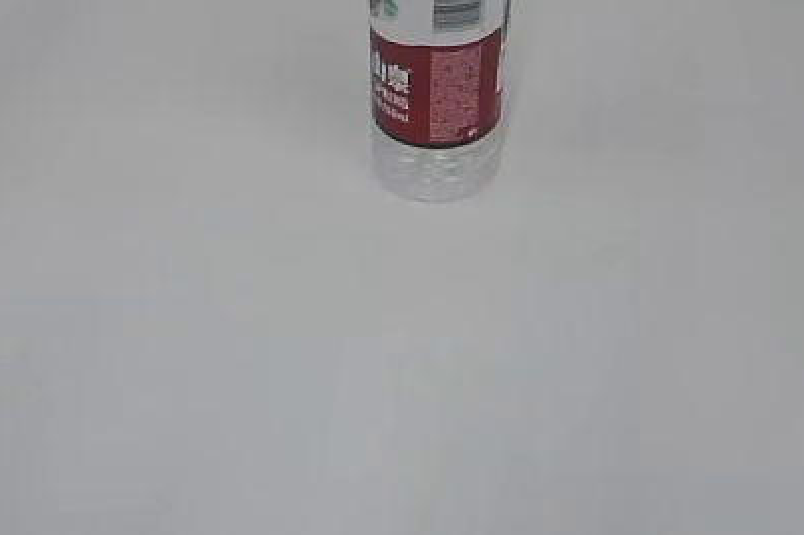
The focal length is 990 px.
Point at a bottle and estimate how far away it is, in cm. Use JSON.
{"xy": [437, 1], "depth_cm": 40.1}
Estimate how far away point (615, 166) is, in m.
0.503
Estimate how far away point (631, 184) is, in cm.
49.4
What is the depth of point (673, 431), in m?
0.405
